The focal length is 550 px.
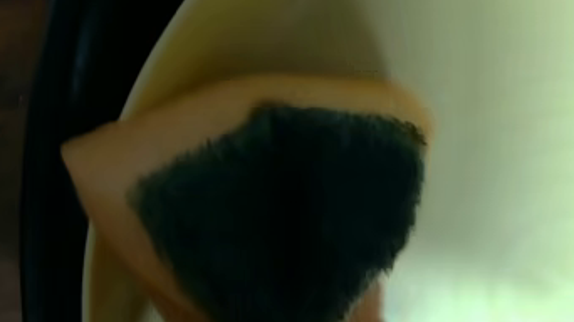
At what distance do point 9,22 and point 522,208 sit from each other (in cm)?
11.3

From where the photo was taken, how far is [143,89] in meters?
0.098

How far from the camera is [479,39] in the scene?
11.2 centimetres

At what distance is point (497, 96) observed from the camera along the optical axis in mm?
114

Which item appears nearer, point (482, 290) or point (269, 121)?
point (269, 121)

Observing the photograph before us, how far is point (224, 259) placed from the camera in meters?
0.091

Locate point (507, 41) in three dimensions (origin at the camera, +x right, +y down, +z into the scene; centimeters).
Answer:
(4.6, -2.5, 11.2)

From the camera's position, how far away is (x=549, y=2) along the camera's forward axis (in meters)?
0.111

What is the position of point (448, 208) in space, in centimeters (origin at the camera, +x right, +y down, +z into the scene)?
(3.5, 1.0, 11.8)

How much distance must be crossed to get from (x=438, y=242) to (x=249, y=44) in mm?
59

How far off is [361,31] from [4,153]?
0.251 feet

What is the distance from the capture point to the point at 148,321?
10.9 centimetres

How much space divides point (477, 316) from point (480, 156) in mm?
36

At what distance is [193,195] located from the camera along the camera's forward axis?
9.2 cm

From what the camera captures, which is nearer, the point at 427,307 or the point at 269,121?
the point at 269,121

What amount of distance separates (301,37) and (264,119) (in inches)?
0.88

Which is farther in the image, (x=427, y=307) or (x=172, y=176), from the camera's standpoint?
(x=427, y=307)

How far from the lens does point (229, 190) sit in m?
0.093

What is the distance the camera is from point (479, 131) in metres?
0.116

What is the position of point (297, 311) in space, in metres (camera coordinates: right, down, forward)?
(0.002, 0.024, 0.088)
